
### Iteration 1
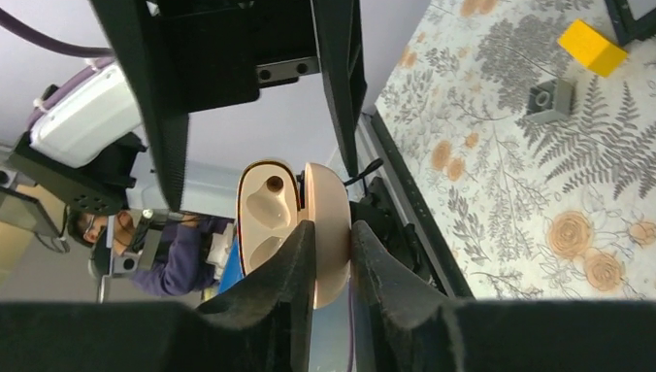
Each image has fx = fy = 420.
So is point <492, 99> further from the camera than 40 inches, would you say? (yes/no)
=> no

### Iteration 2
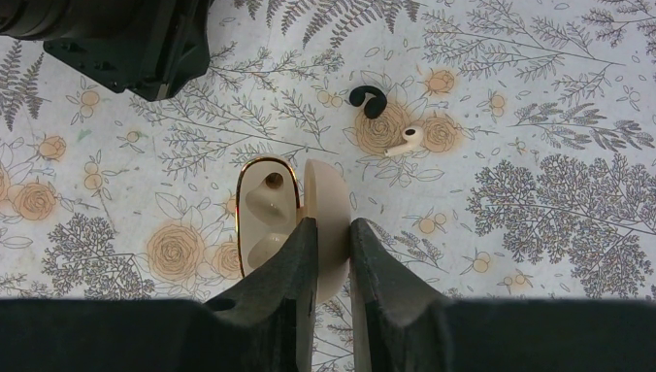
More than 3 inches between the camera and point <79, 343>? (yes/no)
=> no
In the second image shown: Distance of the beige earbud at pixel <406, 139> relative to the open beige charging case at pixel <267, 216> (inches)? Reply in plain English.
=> Straight line: 6.8 inches.

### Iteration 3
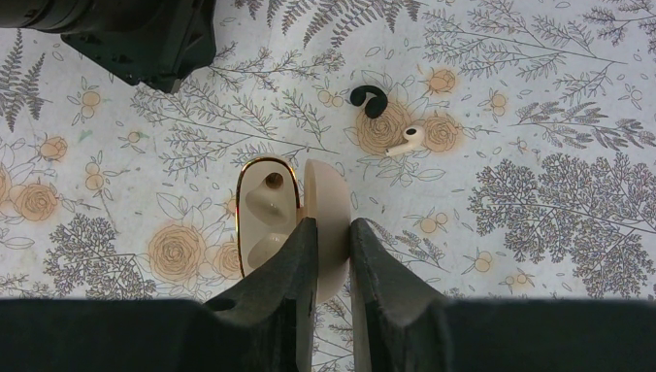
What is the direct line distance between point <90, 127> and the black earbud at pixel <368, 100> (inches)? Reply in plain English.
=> About 8.0 inches.
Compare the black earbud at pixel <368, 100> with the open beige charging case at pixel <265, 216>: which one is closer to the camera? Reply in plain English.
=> It looks like the open beige charging case is nearer.
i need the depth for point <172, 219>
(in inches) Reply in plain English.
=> About 11.8 inches from the camera.
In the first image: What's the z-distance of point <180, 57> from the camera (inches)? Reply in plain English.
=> Maybe 7.9 inches.
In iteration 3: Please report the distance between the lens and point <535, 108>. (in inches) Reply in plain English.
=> Maybe 12.1 inches.
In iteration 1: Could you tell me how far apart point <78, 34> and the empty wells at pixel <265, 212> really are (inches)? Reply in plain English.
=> Somewhere around 26.9 inches.
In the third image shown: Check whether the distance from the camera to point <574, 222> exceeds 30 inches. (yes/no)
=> no
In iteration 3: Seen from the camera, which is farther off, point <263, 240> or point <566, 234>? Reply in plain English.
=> That's point <566, 234>.
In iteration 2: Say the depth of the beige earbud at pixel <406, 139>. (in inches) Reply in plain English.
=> 11.9 inches.
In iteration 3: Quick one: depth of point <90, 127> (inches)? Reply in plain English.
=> The camera is 12.0 inches from point <90, 127>.
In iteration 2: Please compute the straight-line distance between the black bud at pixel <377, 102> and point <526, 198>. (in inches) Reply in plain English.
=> Close to 5.1 inches.
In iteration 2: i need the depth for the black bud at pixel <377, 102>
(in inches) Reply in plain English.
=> 11.6 inches from the camera.
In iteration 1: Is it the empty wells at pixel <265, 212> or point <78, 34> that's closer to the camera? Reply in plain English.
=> Going with the empty wells at pixel <265, 212>.
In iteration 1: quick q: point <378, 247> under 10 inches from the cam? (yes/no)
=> yes
